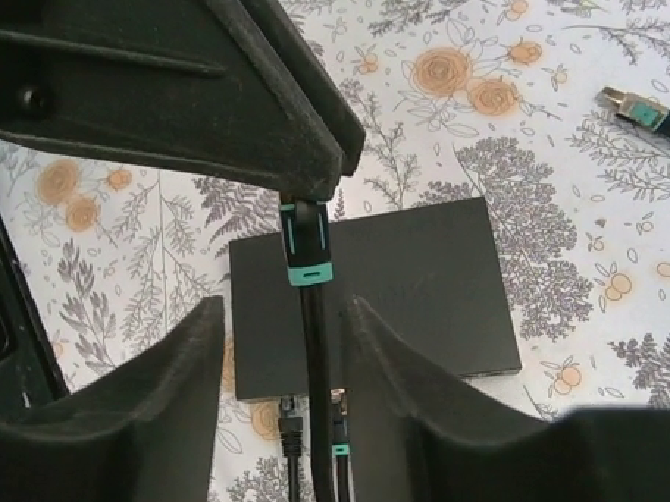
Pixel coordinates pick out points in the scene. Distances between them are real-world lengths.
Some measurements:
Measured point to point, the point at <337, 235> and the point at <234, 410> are 12.5 cm apart.
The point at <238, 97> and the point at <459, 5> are 34.2 cm apart.
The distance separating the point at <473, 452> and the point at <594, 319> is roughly 31.6 cm.
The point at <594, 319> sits 33.2 cm from the camera.
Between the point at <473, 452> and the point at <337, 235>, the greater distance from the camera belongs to the point at <337, 235>.
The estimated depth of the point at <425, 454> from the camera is 6.2 cm.
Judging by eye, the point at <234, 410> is 35.6 cm from the camera.
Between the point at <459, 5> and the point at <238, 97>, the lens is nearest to the point at <238, 97>.
